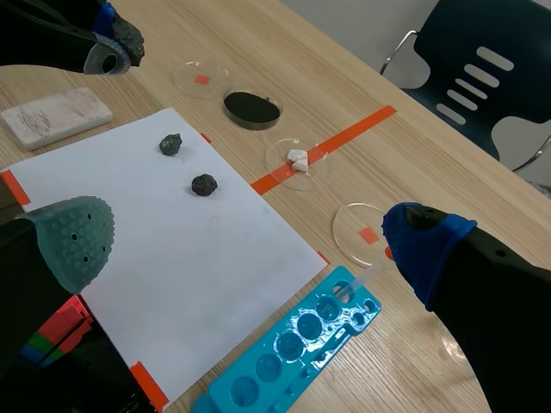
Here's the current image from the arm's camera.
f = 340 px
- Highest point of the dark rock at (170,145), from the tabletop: 1.9 centimeters.
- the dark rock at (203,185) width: 2.5 centimeters.
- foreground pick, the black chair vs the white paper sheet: The white paper sheet.
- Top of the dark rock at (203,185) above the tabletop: 1.8 centimeters.
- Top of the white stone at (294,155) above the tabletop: 1.5 centimeters.
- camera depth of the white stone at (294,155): 44.5 centimeters.
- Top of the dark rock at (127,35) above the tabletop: 19.1 centimeters.
